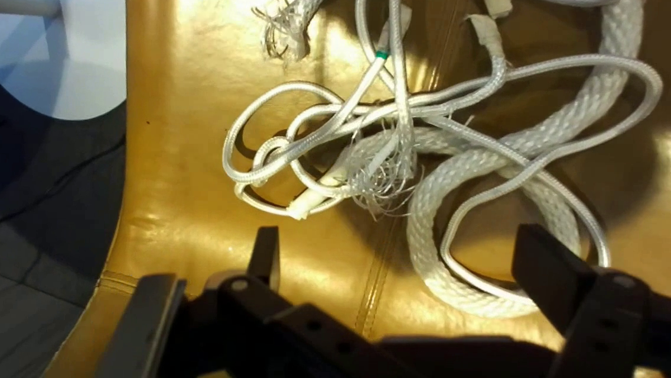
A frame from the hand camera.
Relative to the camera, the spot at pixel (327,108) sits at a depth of 0.289 m.
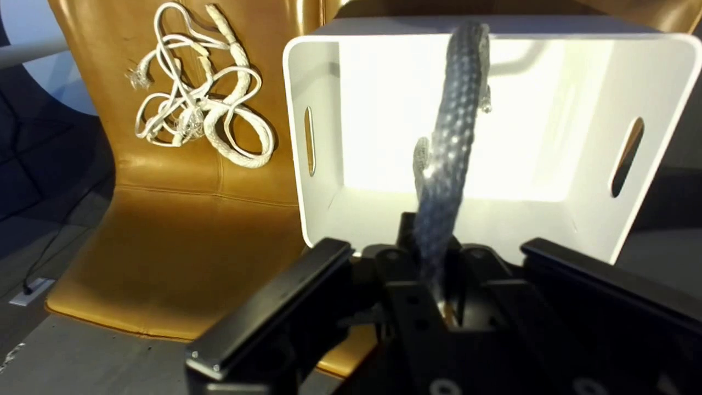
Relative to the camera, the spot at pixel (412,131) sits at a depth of 0.591 m.
